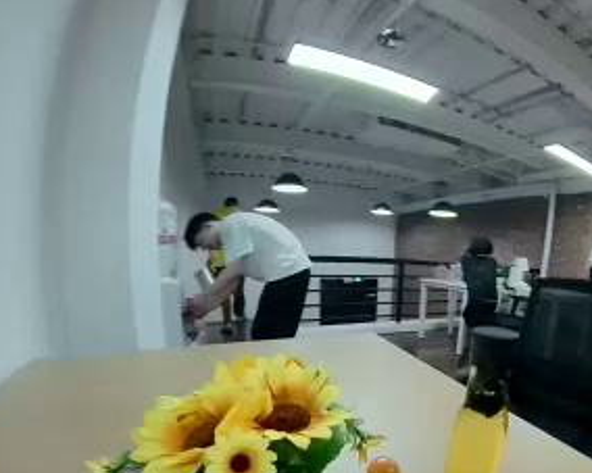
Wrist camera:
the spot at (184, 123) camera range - 399 centimetres
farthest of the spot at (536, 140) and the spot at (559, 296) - The spot at (536, 140)
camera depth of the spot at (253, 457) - 17 centimetres
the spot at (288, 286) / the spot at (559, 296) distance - 150 centimetres
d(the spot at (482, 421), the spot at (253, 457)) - 16 centimetres
